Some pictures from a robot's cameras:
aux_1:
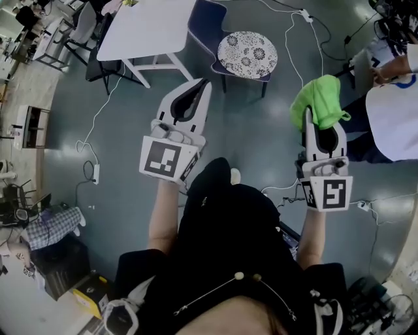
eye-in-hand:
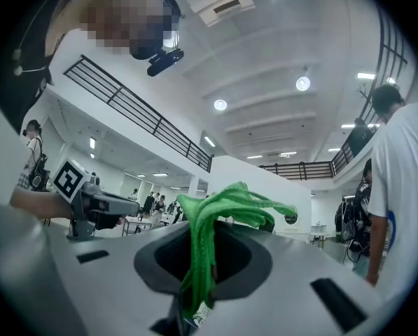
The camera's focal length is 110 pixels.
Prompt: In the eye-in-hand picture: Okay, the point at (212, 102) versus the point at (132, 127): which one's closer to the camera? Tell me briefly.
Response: The point at (132, 127), I think.

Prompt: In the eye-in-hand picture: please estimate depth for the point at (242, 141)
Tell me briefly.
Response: The depth is 7.34 m.

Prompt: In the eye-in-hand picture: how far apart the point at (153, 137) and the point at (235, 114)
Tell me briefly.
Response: Close to 4.68 m.

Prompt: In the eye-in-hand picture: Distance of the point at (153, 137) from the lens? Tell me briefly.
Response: It's about 2.67 m away.

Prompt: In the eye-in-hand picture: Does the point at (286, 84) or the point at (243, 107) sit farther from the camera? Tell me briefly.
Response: The more distant is the point at (243, 107).

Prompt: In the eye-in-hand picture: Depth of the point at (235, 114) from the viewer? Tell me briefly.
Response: It's about 5.48 m away.

